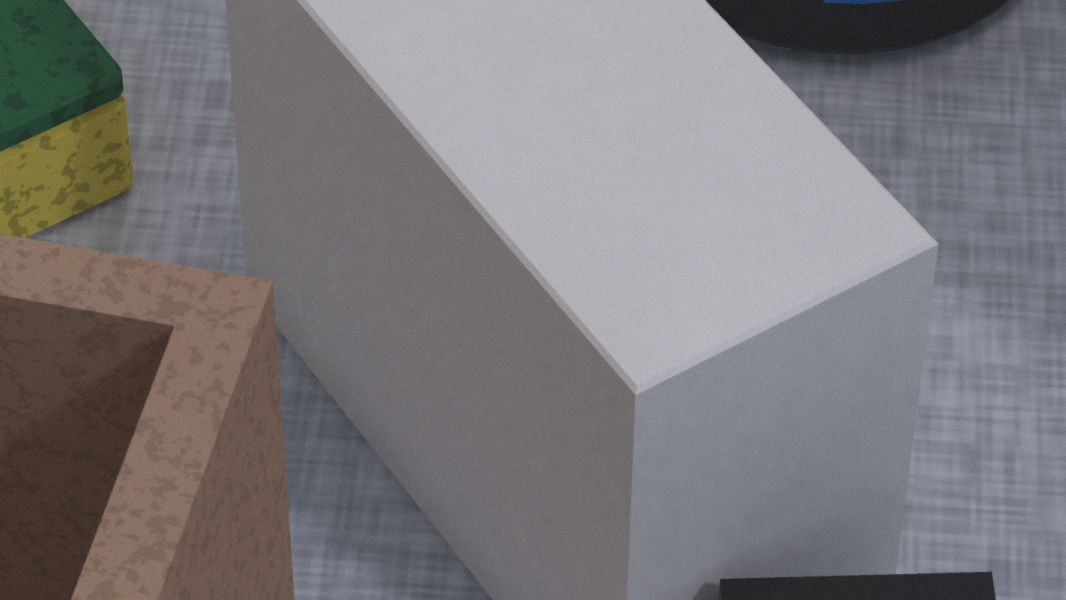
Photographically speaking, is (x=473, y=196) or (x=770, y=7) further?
(x=770, y=7)

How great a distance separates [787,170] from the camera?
576 millimetres

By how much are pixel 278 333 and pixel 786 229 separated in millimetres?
140

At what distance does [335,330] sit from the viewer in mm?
652

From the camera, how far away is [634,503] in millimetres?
567

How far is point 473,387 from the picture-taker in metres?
0.605

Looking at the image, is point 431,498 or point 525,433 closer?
point 525,433

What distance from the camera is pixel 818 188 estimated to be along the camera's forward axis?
0.574m

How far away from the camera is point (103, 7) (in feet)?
2.406

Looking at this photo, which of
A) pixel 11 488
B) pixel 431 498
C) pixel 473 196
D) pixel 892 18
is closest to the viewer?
pixel 11 488

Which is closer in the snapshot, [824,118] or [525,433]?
[525,433]

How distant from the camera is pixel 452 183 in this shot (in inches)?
22.65

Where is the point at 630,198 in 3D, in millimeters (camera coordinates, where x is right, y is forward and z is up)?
(15, 572, 15)

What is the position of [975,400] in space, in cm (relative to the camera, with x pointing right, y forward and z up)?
(7.8, 67.0, -1.8)

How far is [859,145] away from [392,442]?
117mm

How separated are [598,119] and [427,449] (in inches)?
3.15

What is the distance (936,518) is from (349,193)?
119 mm

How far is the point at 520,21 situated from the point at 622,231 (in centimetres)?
4.7

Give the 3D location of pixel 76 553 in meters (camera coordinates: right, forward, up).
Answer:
(-0.051, 0.424, -0.028)

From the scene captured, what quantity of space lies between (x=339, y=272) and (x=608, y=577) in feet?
0.267

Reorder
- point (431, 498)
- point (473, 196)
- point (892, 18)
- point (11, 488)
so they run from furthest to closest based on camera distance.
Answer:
point (892, 18) → point (431, 498) → point (473, 196) → point (11, 488)

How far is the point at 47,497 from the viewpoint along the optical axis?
417 mm

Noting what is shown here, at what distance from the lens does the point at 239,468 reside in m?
0.394
